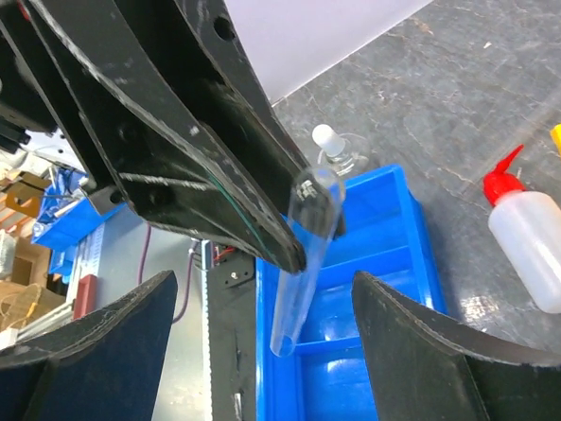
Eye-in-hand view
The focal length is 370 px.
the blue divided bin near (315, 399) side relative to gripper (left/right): Right.
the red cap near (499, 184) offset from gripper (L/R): Right by 238 millimetres.
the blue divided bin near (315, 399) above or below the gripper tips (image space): Below.
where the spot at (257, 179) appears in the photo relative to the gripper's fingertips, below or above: Above.
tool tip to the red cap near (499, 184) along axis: 195 millimetres.
